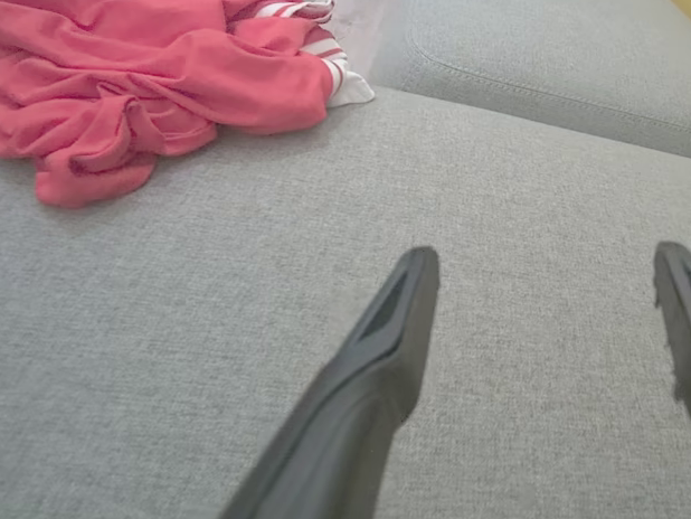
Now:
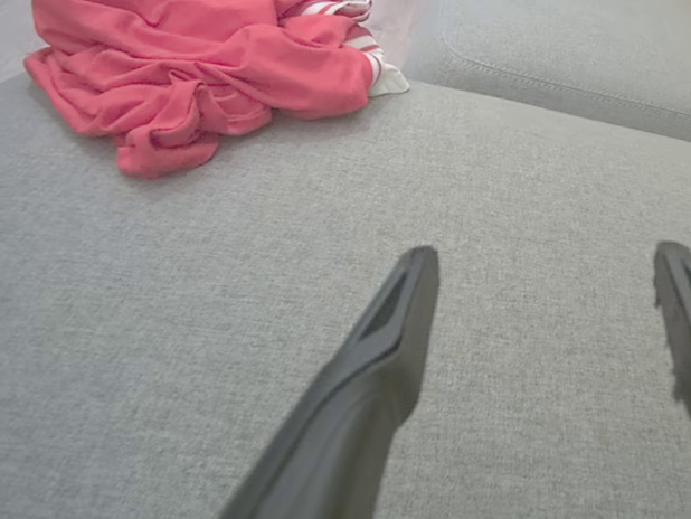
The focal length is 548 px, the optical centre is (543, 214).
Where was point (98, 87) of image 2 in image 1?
[18, 101]
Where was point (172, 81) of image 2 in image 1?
[101, 95]
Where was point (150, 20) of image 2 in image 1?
[82, 23]
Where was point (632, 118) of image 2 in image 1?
[610, 125]
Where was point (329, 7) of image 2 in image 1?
[286, 8]
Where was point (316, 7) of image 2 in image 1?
[272, 8]
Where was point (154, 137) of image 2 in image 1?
[76, 162]
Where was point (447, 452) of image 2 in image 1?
out of view
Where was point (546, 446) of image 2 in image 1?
out of view
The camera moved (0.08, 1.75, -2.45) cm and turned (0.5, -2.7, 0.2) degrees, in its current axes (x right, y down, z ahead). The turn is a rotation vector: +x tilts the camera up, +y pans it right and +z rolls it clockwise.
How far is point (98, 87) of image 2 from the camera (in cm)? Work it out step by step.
Same point in image 1: (18, 101)
Lens distortion: too large to triangulate
Depth by eye ≈ 28.3 cm
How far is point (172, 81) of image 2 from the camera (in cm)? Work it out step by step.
Same point in image 1: (101, 95)
Lens distortion: too large to triangulate
Depth by eye ≈ 28.1 cm
